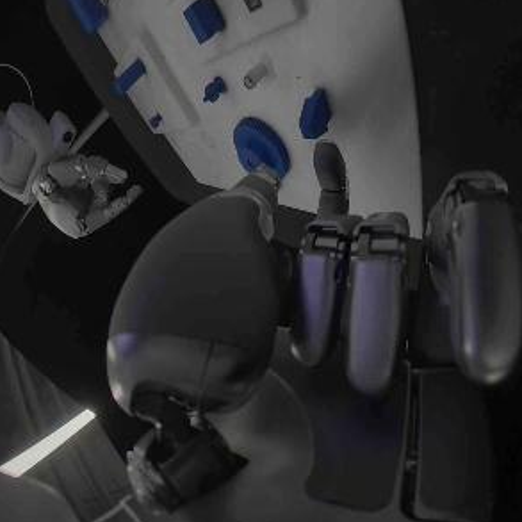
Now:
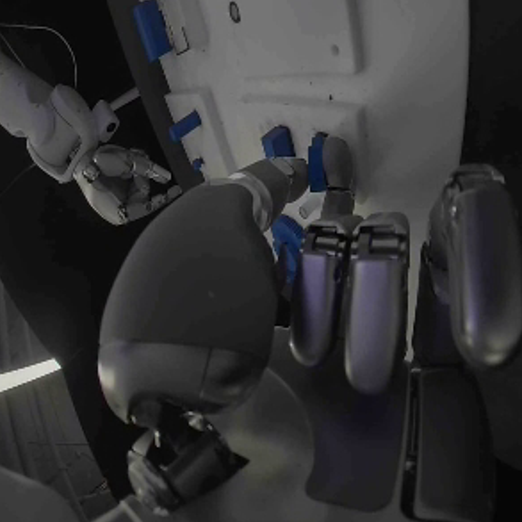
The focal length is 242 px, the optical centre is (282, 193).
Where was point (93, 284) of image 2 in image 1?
[102, 314]
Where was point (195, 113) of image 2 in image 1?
[138, 61]
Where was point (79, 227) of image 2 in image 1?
[75, 263]
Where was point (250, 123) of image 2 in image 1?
[179, 22]
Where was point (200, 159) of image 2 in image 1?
[157, 116]
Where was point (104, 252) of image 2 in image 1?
[105, 279]
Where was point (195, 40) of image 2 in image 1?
out of view
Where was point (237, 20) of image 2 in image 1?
out of view
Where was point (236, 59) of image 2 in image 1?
out of view
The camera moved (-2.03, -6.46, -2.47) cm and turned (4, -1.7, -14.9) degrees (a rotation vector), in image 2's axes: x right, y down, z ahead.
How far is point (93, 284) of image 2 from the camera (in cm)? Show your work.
Match in image 1: (102, 314)
Lens distortion: too large to triangulate
Depth by eye ≈ 105.5 cm
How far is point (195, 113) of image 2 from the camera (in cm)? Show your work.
Match in image 1: (138, 61)
Lens distortion: too large to triangulate
Depth by eye ≈ 25.7 cm
